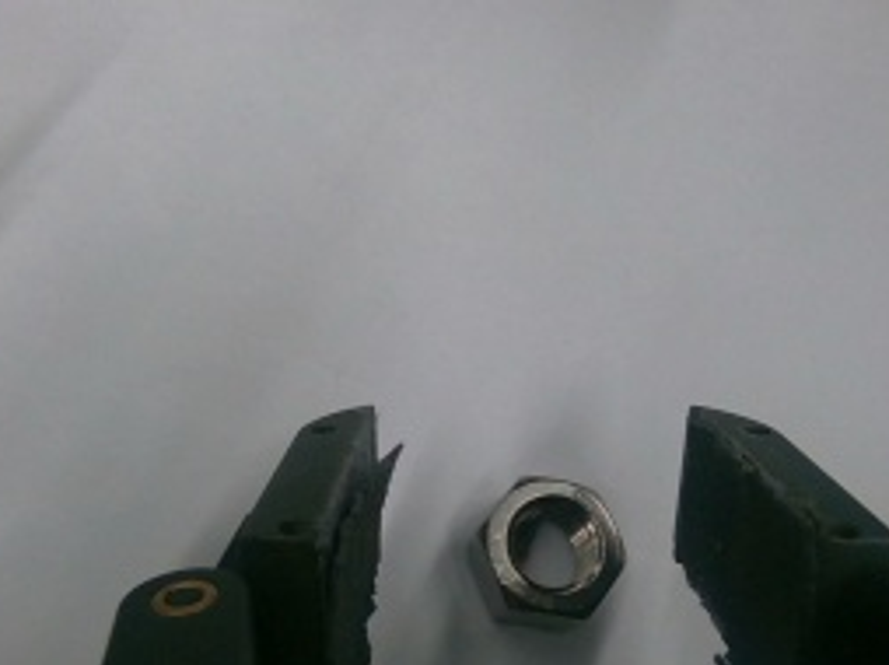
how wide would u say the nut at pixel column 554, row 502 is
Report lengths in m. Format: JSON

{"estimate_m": 0.020}

